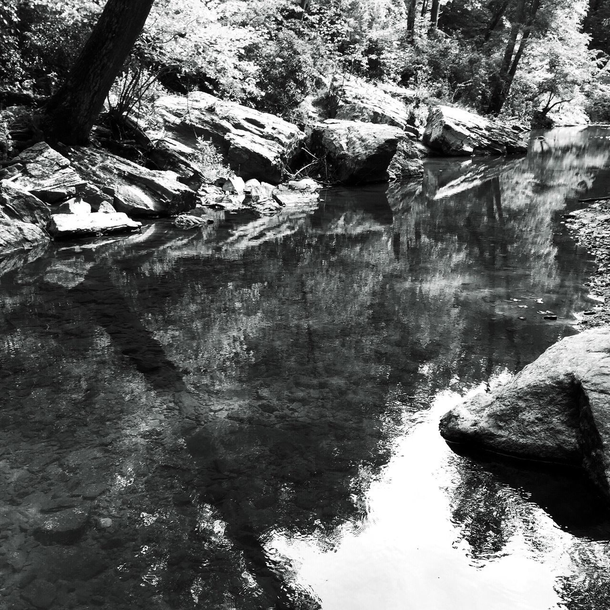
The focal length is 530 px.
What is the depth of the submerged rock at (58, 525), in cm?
339.1
